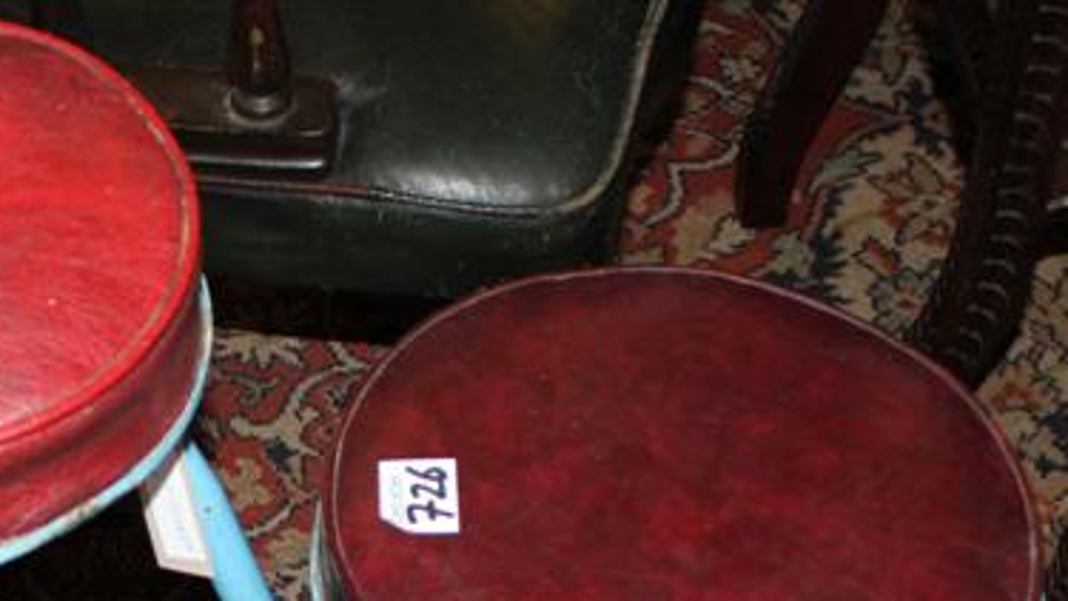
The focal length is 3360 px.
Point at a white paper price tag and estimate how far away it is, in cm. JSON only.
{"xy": [175, 522], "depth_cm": 160.3}
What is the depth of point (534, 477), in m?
1.56
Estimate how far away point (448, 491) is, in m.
1.56
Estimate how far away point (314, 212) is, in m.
1.81
